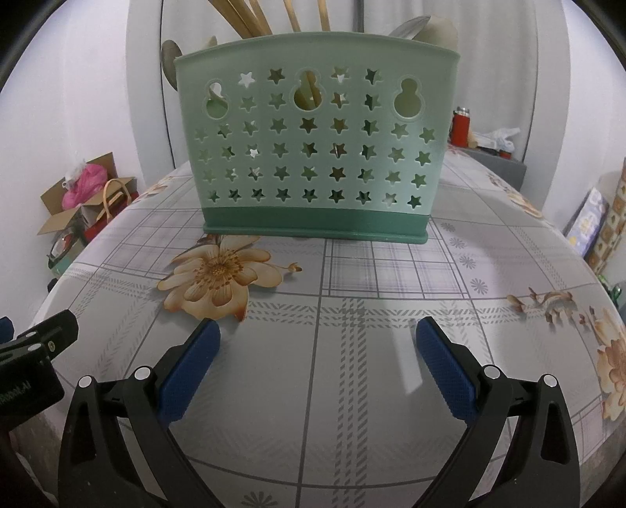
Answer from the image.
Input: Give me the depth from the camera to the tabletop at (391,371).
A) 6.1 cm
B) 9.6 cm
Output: B) 9.6 cm
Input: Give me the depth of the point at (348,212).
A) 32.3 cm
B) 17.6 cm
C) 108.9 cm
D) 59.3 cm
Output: B) 17.6 cm
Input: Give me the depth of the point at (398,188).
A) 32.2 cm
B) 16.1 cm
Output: B) 16.1 cm
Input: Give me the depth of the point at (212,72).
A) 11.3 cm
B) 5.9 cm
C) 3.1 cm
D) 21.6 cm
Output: A) 11.3 cm
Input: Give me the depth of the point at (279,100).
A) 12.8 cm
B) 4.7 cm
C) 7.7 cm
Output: A) 12.8 cm
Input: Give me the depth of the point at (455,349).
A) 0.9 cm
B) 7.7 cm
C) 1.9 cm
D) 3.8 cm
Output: B) 7.7 cm
